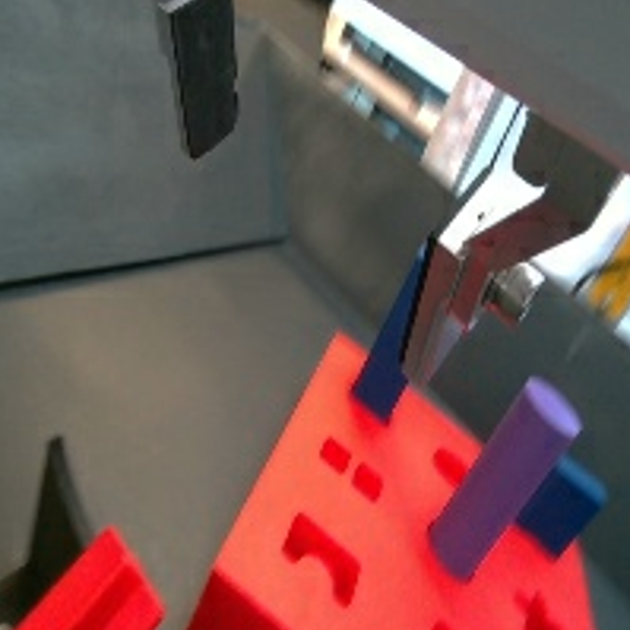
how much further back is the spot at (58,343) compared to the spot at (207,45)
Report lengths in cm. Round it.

20

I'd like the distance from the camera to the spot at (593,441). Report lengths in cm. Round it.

49

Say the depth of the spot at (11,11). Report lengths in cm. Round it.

37

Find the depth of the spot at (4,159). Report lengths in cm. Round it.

35

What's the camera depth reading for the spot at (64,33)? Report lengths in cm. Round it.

40

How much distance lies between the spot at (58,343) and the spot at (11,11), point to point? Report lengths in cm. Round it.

20

